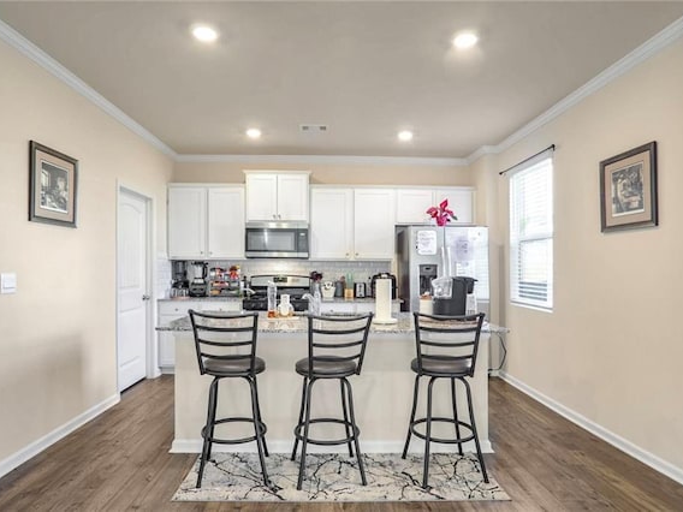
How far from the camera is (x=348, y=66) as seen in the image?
9.69ft

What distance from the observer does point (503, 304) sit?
4.80 metres

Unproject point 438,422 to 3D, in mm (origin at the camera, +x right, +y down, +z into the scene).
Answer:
(675, 1163, 2942)

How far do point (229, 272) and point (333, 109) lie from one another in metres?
2.58

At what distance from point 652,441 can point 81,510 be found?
3378 millimetres

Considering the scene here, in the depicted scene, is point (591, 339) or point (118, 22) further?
point (591, 339)

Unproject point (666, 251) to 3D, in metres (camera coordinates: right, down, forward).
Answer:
(1.98, -0.03, 2.59)

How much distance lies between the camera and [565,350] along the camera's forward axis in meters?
3.61

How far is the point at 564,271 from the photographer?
3661 millimetres

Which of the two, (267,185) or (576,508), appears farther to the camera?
(267,185)

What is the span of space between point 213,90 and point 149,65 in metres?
0.53

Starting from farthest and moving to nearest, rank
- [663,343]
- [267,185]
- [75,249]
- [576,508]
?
[267,185], [75,249], [663,343], [576,508]

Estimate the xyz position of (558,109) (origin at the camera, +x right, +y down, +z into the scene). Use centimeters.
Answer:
(189, -127, 369)

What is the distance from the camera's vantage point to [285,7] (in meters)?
2.29

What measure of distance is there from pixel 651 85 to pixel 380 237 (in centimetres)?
308

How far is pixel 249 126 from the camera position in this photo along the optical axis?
13.9 feet

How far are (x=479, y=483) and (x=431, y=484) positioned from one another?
28 cm

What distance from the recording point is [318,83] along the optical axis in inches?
127

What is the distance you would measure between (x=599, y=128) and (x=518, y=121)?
0.99 meters

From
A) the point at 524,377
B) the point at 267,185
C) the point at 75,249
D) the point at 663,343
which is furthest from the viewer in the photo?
the point at 267,185

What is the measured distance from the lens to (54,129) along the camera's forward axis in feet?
9.78

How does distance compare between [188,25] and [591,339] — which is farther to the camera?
[591,339]

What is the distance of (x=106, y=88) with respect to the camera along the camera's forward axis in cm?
332
